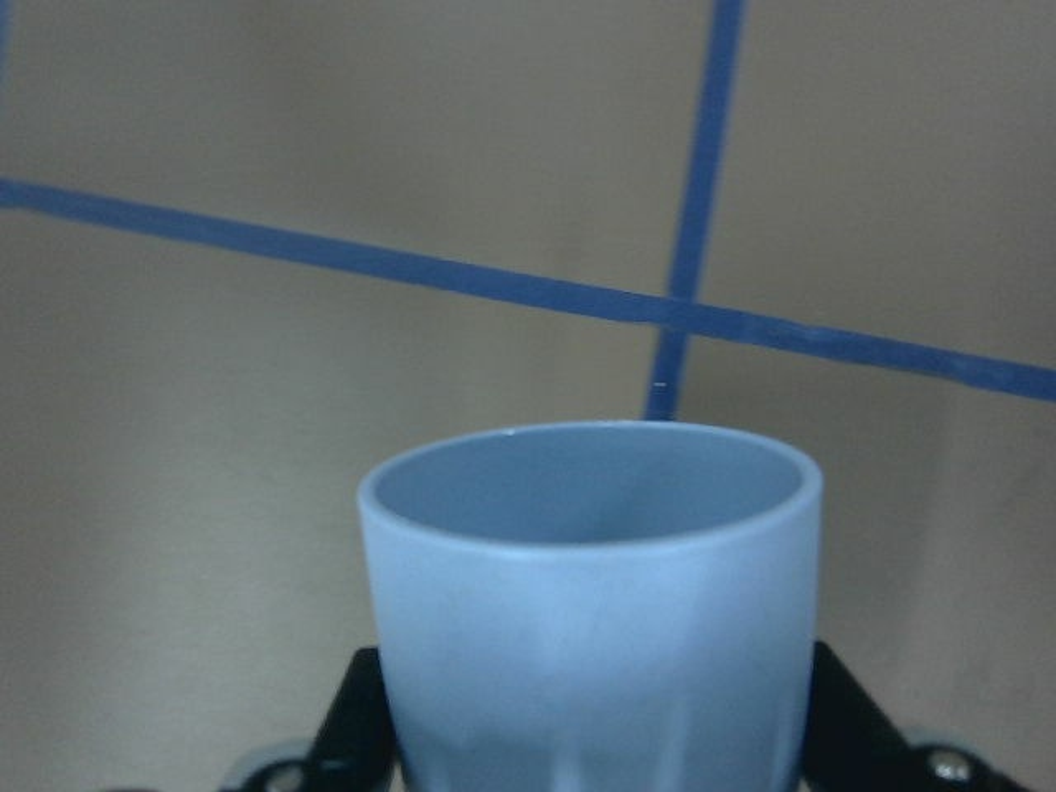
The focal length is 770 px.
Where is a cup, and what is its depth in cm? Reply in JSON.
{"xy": [596, 586], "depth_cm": 10.9}
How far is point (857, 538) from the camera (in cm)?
24.2
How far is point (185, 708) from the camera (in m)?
0.253
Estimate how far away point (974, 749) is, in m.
0.239
